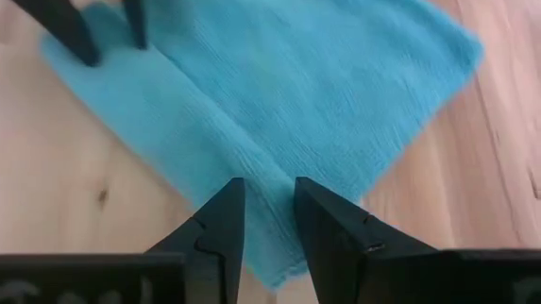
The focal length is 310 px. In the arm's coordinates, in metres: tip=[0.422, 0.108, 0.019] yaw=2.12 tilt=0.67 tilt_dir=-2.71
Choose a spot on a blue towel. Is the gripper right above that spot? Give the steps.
Blue towel: at (298, 71)
Spot straight below the gripper: (260, 194)
Gap right in the image ≈ 0.021 m
Gap up in the image ≈ 0.061 m
Image right, in the arm's axes = (cos(yaw), sin(yaw)) = (cos(2.12), sin(2.12)) = (-0.522, 0.853)
Image up, in the arm's axes = (-sin(yaw), cos(yaw)) = (-0.853, -0.522)
Move = gap right × image right + gap up × image up = 0.021 × (-0.522, 0.853) + 0.061 × (-0.853, -0.522) = (-0.063, -0.014) m
Target = tip + move = (0.422, 0.108) + (-0.063, -0.014) = (0.359, 0.094) m
Distance to move = √((-0.063)² + (-0.014)²) = 0.065 m
Lined up (within 0.02 m)? 0.065 ≥ 0.02, so no
